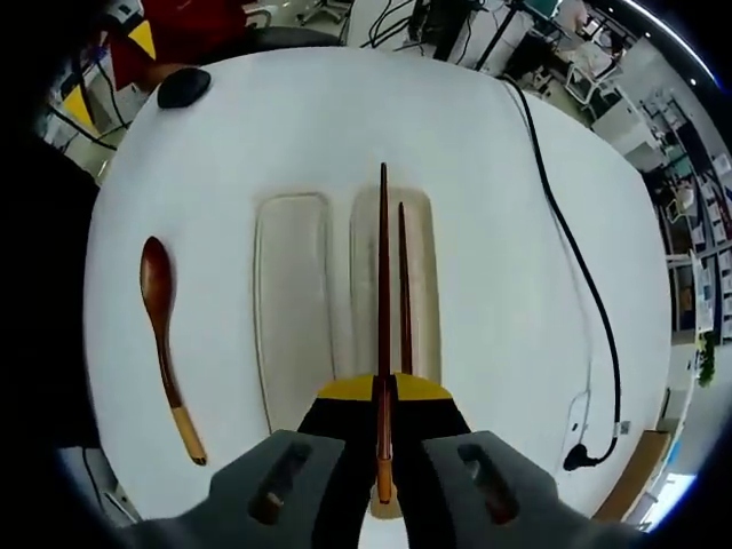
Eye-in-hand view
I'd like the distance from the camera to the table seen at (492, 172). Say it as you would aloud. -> Twenty centimetres.
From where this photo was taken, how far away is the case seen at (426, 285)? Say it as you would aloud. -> Sixteen centimetres.
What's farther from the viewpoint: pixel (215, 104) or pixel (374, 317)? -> Pixel (215, 104).
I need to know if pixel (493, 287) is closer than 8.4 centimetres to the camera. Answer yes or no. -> No.
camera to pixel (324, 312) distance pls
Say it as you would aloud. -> Fifteen centimetres.
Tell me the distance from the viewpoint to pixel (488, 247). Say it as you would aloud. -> Eighteen centimetres.
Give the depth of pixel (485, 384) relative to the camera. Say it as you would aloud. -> Sixteen centimetres.
